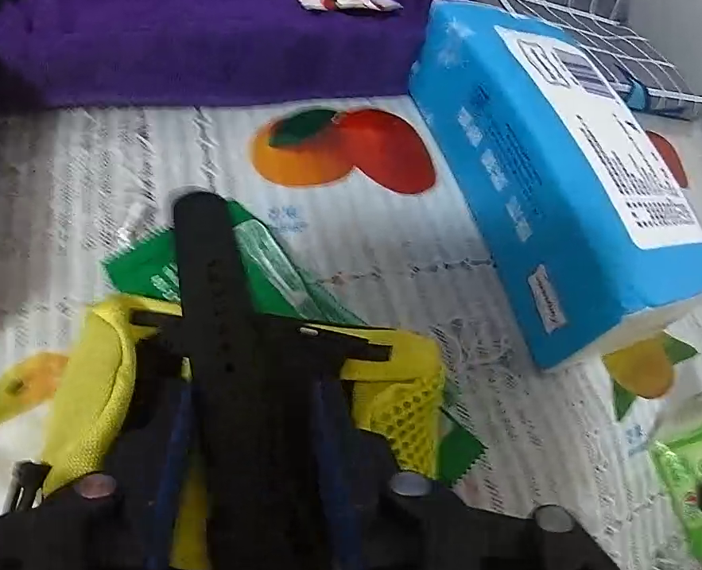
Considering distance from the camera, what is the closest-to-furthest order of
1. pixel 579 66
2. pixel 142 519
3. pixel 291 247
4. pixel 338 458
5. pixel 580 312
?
pixel 142 519 < pixel 338 458 < pixel 580 312 < pixel 291 247 < pixel 579 66

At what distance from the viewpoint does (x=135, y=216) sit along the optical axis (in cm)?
16.2

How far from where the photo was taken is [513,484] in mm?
152

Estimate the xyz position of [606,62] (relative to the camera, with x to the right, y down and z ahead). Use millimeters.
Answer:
(199, -158, 301)

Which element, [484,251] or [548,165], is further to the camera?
[484,251]

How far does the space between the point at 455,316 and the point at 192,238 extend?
0.098m

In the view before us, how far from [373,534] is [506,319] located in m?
0.130

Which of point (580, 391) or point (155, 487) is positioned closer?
point (155, 487)

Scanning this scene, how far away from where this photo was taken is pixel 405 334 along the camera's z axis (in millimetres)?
138

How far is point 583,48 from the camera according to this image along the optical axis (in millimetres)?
301

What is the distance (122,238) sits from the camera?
0.512 ft

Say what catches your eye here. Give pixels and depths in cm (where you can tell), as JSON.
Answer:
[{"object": "black strap", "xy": [215, 306], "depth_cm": 12.8}, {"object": "purple towel", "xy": [179, 12]}, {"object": "yellow mesh pouch", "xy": [401, 401]}]

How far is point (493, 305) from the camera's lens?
0.188 meters

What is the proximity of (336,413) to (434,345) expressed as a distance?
4.6 centimetres

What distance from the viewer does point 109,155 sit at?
0.559 ft

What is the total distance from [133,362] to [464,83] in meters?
0.166

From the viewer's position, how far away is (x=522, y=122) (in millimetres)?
163

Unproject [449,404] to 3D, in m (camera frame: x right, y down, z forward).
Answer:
(0.034, 0.040, 0.161)
